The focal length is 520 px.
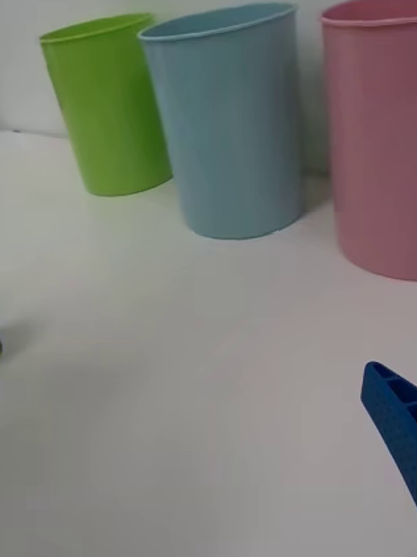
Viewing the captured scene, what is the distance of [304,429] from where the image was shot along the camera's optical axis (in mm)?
360

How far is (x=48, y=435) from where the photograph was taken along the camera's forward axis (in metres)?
0.382

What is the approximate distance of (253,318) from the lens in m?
0.463

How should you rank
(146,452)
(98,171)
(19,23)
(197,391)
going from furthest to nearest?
1. (19,23)
2. (98,171)
3. (197,391)
4. (146,452)

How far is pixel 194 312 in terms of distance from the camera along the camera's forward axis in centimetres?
48.0

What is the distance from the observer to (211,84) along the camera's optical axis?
478mm

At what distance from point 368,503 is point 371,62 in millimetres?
299

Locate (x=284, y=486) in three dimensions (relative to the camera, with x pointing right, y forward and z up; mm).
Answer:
(46, 327, -125)

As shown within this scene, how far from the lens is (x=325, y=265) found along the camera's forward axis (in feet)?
1.686

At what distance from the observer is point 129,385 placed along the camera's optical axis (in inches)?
16.32

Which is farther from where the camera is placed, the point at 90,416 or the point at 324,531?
the point at 90,416

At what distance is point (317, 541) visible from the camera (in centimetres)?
29.7

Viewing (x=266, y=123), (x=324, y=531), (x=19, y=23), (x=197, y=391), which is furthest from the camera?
(x=19, y=23)

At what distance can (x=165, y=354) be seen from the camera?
43.9 cm

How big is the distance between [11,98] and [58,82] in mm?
470

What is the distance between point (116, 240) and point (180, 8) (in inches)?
13.14

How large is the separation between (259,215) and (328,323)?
0.166m

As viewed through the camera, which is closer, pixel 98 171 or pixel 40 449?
pixel 40 449

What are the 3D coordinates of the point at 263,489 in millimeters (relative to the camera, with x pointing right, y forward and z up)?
(33, 328, -127)

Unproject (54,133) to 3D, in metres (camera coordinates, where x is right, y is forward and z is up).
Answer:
(-0.314, 1.020, 0.296)

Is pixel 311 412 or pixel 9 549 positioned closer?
pixel 9 549

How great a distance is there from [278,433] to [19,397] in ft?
0.685

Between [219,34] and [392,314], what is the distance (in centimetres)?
28.4
